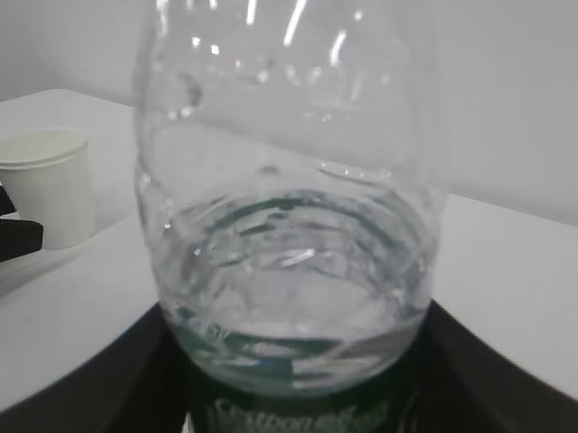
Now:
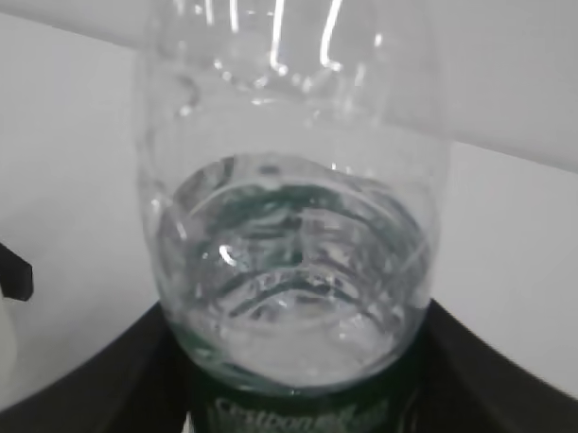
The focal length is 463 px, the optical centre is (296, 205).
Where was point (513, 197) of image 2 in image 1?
out of view
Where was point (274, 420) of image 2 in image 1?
moved
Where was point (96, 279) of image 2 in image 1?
hidden
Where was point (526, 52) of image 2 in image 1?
out of view
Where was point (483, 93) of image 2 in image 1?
out of view
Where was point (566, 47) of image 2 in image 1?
out of view
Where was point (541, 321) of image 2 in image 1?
out of view
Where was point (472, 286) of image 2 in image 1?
out of view
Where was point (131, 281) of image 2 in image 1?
hidden
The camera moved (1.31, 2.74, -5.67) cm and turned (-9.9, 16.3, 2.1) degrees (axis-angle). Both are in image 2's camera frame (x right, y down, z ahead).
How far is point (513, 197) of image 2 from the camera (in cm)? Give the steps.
Match in image 1: out of view, so can't triangulate
Estimated depth ≈ 43.7 cm
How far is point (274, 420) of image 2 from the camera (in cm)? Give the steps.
Match in image 1: it moved, so can't triangulate
Estimated depth ≈ 7.9 cm
